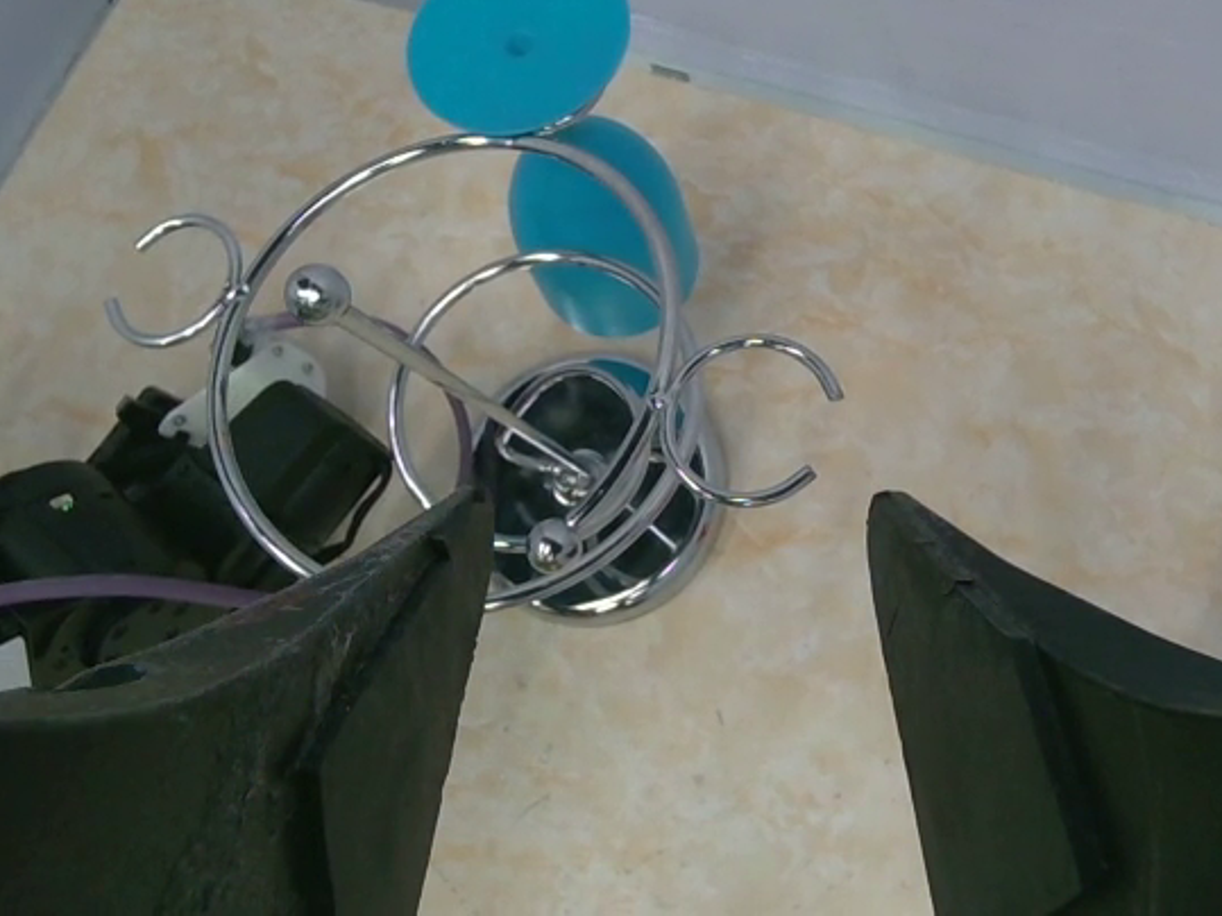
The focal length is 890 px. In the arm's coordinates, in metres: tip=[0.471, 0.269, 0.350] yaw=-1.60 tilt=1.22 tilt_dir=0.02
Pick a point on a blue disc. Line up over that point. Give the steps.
Blue disc: pixel (518, 37)
Where the gripper would land: (763, 634)
Error right in the picture ≈ -0.066 m
Error up in the picture ≈ 0.172 m
Picture right, in the arm's axes = (cos(yaw), sin(yaw)) = (cos(-1.60), sin(-1.60)) = (-0.029, -1.000)
Picture up, in the arm's axes = (-sin(yaw), cos(yaw)) = (1.000, -0.029)
Move = error right · picture right + error up · picture up = -0.066 · (-0.029, -1.000) + 0.172 · (1.000, -0.029) = (0.174, 0.061) m
Goal = tip + move = (0.471, 0.269) + (0.174, 0.061) = (0.645, 0.330) m
Distance to move = √(0.174² + 0.061²) = 0.184 m
Already lined up (within 0.02 m)? 0.184 ≥ 0.02, so no
